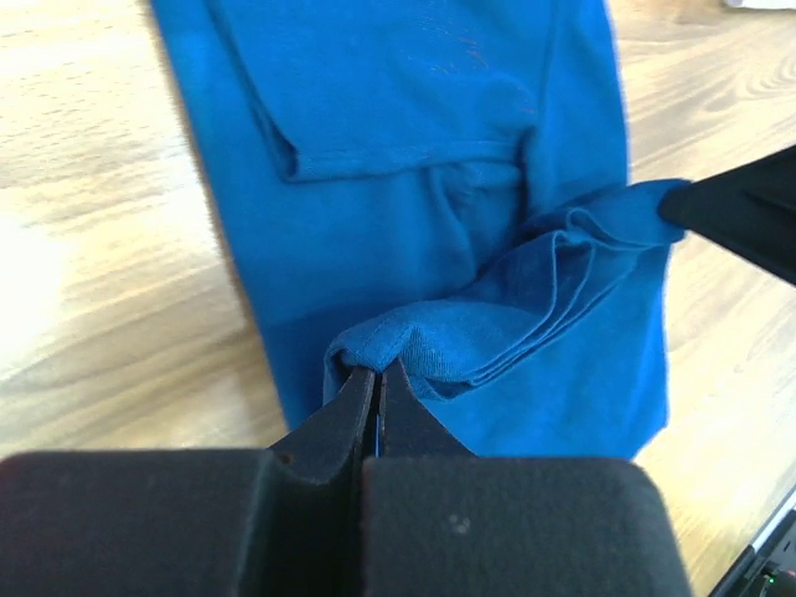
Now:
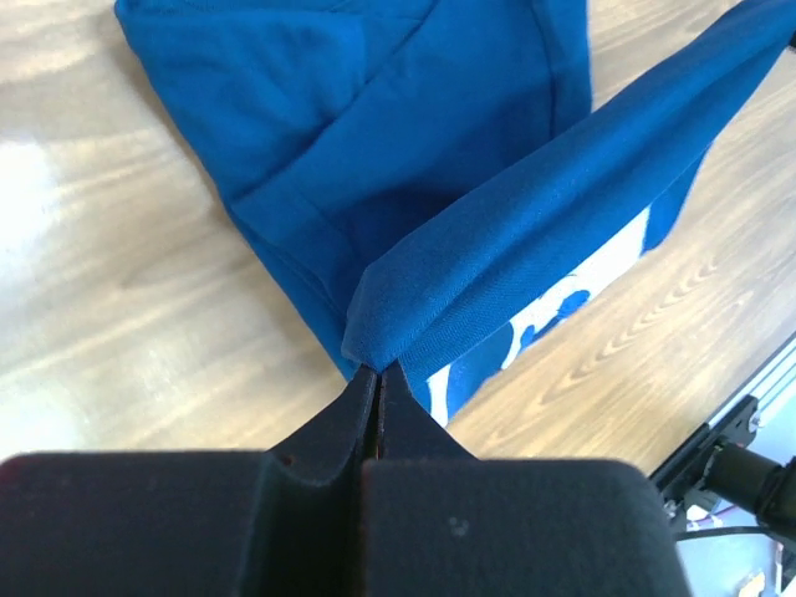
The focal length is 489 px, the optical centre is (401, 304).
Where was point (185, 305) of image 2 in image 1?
[98, 420]
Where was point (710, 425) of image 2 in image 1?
[755, 548]
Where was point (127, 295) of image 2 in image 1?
[9, 407]
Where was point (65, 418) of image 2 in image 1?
out of view
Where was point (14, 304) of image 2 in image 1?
out of view
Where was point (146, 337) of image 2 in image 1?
hidden
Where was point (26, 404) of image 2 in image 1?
out of view
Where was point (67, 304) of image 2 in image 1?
out of view
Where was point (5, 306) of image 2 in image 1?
out of view
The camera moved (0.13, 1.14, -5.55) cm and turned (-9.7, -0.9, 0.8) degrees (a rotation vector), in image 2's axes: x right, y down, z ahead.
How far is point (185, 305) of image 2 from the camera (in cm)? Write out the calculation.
In image 1: (98, 420)
Lens distortion: small
With the camera's turn undone = (98, 420) rotated by (9.7, 0.9, -0.8) degrees = (117, 338)
Parallax in x = 117 - 185 = -68 px
Pixels from centre = 117 - 401 = -284 px
Depth = (focal length * move right - pixels from centre * move ahead) / parallax = (489 * 0.13 - (-284) * (-5.55)) / (-68) = (63.57 - 1576.2) / (-68) = -1512.63 / (-68) = 22.2 cm
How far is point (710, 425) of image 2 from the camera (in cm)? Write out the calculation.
In image 1: (755, 548)
Lens distortion: small
With the camera's turn undone = (755, 548) rotated by (9.7, 0.9, -0.8) degrees = (746, 449)
Parallax in x = 746 - 710 = 36 px
Pixels from centre = 746 - 401 = 345 px
Depth = (focal length * move right - pixels from centre * move ahead) / parallax = (489 * 0.13 - 345 * (-5.55)) / 36 = (63.57 - (-1914.75)) / 36 = 1978.32 / 36 = 55.0 cm
